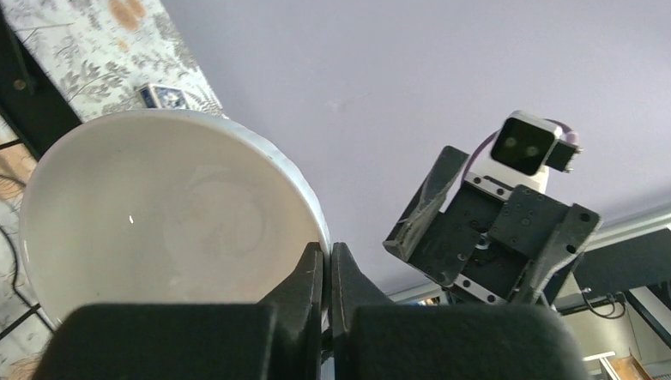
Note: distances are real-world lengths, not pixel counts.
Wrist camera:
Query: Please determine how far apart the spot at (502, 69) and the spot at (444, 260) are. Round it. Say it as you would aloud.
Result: forty-four centimetres
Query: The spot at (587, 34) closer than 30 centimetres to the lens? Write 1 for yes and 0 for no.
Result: 0
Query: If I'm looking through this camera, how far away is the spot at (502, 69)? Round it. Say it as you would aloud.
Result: sixty centimetres
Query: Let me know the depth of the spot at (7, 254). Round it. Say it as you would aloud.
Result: twenty-three centimetres
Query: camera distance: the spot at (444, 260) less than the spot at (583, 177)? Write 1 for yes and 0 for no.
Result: 1
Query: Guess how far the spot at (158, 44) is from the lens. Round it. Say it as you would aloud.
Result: forty-nine centimetres
